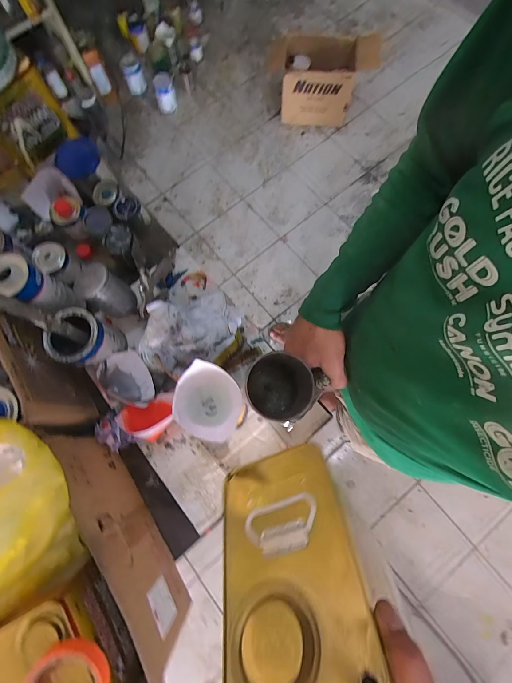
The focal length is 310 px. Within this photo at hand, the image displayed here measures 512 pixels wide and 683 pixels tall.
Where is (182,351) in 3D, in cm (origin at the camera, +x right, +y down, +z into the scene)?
(-14.9, 1.9, 62.2)

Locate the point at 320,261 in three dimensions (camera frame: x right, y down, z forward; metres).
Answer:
(0.319, -0.397, 1.530)

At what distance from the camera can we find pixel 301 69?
1.408 metres

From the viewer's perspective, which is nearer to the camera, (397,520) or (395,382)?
(395,382)

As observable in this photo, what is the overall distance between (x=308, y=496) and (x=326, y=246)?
4.760 feet

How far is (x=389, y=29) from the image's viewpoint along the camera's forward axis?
5.821 ft

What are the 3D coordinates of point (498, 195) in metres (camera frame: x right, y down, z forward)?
(0.156, -0.094, 0.198)

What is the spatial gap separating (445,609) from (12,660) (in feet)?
4.791

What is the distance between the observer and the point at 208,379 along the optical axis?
535 millimetres

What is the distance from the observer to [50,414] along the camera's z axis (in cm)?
51.8

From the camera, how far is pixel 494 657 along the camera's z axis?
1.146 metres

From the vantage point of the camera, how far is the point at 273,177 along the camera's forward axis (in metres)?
1.593

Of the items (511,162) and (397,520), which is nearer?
(511,162)

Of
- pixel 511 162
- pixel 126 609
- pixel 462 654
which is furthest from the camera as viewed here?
pixel 462 654

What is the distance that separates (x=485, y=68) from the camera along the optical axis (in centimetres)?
24.0

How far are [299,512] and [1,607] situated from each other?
47.0cm

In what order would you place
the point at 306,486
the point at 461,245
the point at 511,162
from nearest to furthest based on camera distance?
1. the point at 511,162
2. the point at 461,245
3. the point at 306,486

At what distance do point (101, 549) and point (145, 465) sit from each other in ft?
0.665

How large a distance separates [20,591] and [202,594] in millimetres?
989

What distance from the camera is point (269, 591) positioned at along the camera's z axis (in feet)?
0.728

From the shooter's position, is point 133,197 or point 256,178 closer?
point 133,197

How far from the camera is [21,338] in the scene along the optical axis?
0.576m

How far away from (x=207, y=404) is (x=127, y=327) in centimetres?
28.6
